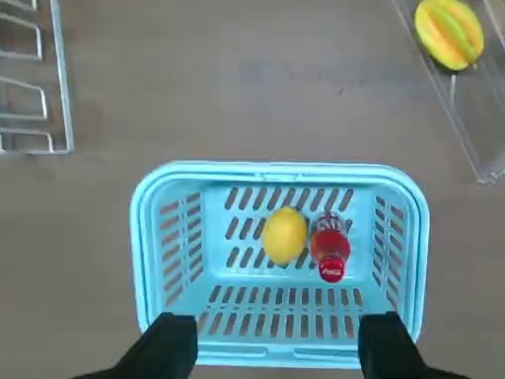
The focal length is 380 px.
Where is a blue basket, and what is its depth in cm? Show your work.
Pixel: (276, 168)
Endpoints: (133, 263), (427, 266)
Span in pixels = √((427 − 133)² + (266 − 263)²) = 294 px
Actual span ≈ 32.3 cm
Depth = focal length × actual span ÷ span in pixels = 380 × 32.3 ÷ 294 = 41.7 cm
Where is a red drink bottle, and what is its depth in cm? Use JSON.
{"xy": [328, 247], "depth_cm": 44.4}
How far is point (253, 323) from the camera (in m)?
0.494
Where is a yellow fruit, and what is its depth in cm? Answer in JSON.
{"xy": [285, 234], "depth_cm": 53.3}
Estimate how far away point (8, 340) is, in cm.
64.0
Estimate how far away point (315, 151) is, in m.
0.572
